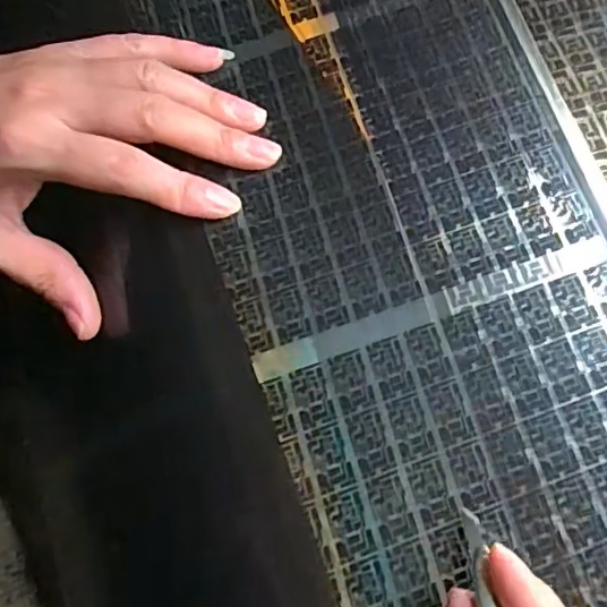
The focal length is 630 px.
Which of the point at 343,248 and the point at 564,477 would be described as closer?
the point at 564,477

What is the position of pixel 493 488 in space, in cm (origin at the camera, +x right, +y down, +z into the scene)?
(6.7, 6.2, 22.5)

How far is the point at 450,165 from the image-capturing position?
10.07 inches

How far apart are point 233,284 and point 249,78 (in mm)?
100

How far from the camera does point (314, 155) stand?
26.9 cm

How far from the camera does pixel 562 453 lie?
22.4 centimetres

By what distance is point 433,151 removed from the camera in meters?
0.259

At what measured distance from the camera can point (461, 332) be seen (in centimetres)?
23.8

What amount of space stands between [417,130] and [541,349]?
0.104 metres

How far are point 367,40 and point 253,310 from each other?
13.4 centimetres

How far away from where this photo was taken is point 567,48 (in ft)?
0.870

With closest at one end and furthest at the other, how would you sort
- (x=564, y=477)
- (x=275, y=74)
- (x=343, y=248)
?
(x=564, y=477), (x=343, y=248), (x=275, y=74)

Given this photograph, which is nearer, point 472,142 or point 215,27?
point 472,142

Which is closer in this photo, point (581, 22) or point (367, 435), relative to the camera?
point (367, 435)

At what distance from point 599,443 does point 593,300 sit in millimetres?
51

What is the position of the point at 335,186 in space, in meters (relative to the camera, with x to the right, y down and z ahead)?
(0.015, -0.050, 0.263)

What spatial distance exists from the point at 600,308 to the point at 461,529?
0.093m

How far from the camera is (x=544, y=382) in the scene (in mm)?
229

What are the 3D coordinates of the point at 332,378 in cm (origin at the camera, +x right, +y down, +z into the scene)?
(1.3, 2.6, 24.1)

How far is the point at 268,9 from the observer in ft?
0.956

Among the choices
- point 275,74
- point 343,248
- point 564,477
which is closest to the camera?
point 564,477

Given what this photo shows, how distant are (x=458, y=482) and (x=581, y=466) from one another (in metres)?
0.043

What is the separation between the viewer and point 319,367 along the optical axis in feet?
0.796
